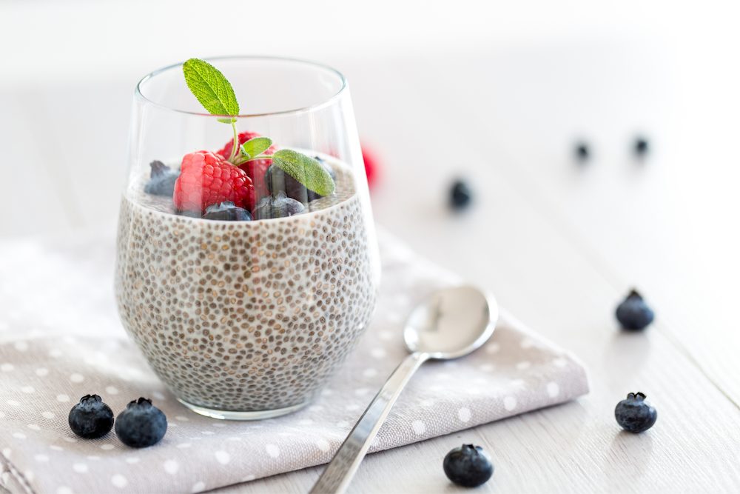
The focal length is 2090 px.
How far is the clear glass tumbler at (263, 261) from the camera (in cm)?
63.6
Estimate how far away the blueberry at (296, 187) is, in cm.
62.2
